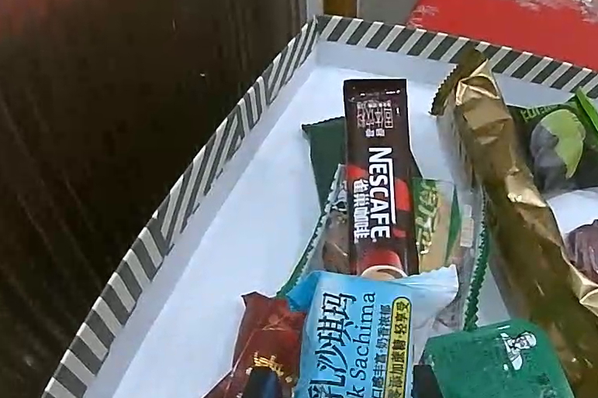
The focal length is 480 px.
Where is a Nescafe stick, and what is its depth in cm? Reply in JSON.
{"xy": [379, 181], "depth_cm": 16.5}
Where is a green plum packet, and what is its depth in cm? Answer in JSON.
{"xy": [579, 144], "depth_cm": 20.5}
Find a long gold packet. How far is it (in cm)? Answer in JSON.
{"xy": [533, 244], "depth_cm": 16.3}
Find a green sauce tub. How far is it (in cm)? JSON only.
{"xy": [502, 384], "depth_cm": 14.2}
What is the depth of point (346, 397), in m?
0.106
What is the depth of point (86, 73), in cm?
31.4
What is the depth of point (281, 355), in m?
0.134
